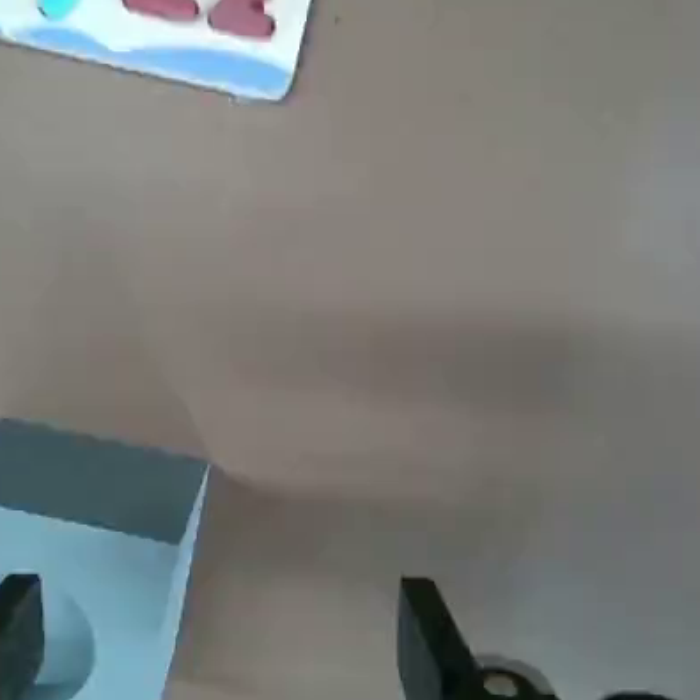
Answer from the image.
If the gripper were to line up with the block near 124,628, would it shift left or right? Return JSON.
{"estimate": "left"}
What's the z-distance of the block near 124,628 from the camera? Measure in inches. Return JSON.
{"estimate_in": 8.5}
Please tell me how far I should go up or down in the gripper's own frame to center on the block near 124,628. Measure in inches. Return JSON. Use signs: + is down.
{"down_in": 1.5}
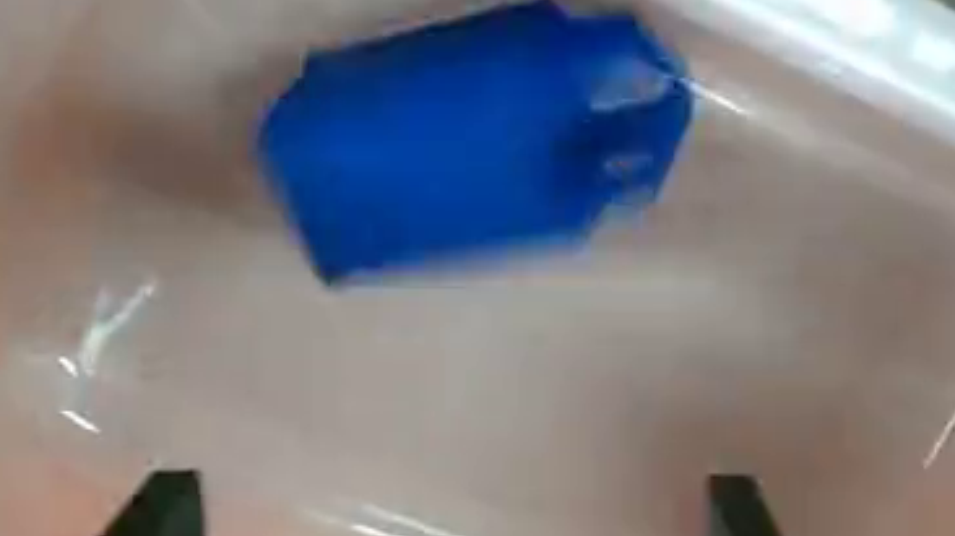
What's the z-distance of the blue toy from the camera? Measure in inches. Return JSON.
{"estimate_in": 9.7}
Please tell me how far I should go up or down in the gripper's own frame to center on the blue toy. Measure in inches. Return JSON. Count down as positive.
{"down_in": -1.9}
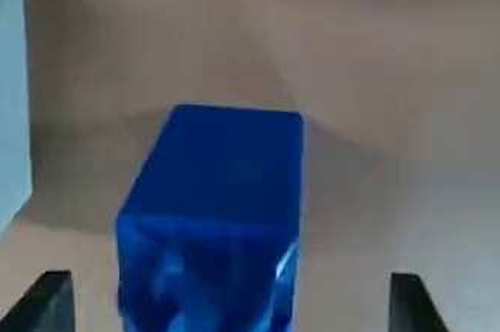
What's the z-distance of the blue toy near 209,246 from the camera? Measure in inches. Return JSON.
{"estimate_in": 5.4}
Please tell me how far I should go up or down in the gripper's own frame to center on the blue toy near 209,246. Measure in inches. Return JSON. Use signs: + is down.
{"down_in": -0.7}
